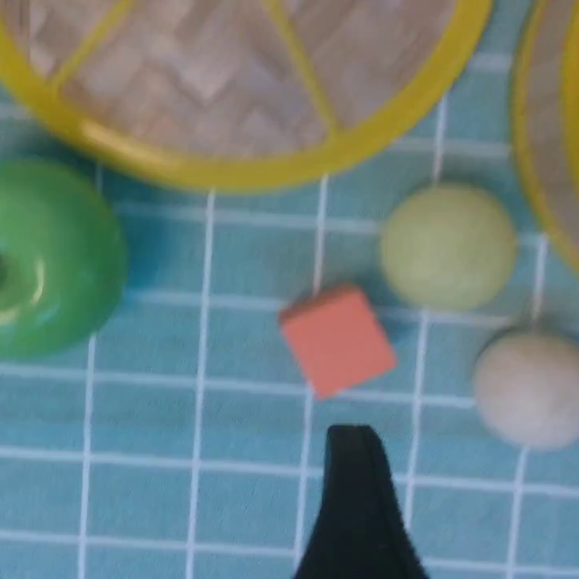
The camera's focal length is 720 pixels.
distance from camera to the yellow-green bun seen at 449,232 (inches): 10.8
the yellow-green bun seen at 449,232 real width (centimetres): 5.1
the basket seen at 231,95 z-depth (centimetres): 27.9
